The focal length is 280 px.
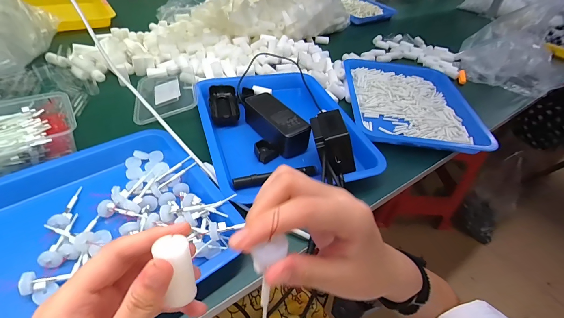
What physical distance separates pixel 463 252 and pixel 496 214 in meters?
0.24

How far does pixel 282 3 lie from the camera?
0.73 meters

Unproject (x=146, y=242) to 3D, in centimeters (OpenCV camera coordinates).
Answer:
(-8.0, 5.0, 16.5)

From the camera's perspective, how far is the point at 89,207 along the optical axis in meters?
0.36

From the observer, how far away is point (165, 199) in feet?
1.20

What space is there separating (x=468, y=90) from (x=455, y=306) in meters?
0.73

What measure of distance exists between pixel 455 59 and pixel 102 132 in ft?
3.11

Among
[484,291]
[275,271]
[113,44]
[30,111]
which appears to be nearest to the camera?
[275,271]

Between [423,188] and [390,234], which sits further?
[423,188]

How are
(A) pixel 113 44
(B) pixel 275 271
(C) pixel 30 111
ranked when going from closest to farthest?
(B) pixel 275 271, (C) pixel 30 111, (A) pixel 113 44

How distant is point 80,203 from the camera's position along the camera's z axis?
357 mm

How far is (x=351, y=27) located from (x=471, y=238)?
114.3 centimetres

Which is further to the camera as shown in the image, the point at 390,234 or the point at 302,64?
the point at 390,234

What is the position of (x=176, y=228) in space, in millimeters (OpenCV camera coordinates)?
(-65, 43, 172)

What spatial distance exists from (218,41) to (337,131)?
1.518ft

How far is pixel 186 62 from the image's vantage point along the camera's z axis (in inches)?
24.75

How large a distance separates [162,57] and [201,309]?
62.5 centimetres

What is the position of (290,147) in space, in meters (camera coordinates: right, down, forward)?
(0.013, -0.018, 0.446)

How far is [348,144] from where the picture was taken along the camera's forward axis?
1.292 feet

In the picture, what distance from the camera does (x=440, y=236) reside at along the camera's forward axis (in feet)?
4.50

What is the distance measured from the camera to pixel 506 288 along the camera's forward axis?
4.184ft

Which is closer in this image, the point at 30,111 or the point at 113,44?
the point at 30,111

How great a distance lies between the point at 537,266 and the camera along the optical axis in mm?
1259
